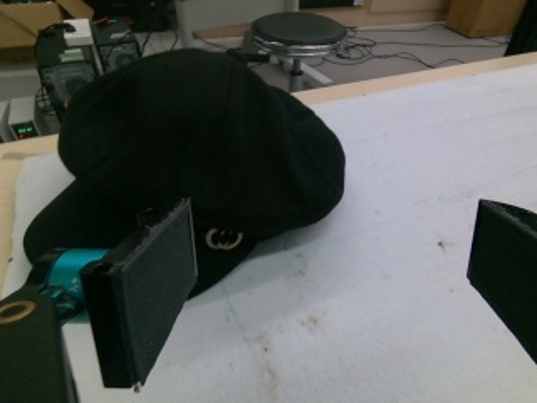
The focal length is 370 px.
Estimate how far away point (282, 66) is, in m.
2.10
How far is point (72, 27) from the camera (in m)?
1.33
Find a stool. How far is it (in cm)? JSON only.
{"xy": [296, 36], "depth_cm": 110.2}
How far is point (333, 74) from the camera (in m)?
2.08
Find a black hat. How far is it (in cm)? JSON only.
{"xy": [182, 130], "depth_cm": 22.3}
